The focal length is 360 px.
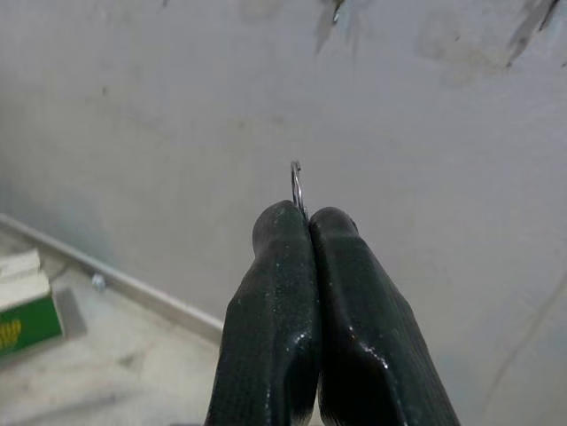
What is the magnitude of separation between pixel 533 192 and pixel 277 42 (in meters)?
0.440

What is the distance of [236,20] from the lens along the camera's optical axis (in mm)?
584

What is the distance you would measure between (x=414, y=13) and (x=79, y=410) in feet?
3.468

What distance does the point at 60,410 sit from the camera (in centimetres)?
85.3

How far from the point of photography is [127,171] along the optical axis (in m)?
0.873

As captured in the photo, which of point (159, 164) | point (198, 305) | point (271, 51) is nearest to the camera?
point (271, 51)

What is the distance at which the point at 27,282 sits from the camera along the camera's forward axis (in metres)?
0.940

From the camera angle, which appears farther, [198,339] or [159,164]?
[198,339]

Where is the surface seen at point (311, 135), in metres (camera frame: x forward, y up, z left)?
(0.619, 0.131, -0.047)

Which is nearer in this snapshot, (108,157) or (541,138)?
(541,138)

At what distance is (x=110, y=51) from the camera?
77.4 centimetres

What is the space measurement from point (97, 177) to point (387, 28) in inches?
30.64

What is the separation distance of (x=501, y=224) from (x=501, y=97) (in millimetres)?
191

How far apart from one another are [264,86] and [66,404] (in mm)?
872

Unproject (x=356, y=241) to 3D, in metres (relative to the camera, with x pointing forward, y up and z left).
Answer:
(0.076, -0.006, -0.015)

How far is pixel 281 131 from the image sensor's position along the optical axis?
2.112 ft

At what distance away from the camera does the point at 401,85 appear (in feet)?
1.697

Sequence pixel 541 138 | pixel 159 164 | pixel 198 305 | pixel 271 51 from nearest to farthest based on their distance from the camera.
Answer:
pixel 541 138 → pixel 271 51 → pixel 159 164 → pixel 198 305

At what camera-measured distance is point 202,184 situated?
2.622 ft

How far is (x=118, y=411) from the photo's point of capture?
85.9 centimetres

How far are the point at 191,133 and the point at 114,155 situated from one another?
239 millimetres

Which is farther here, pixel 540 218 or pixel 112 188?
pixel 112 188

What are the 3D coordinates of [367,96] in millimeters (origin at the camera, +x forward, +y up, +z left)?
(547, 175, -126)
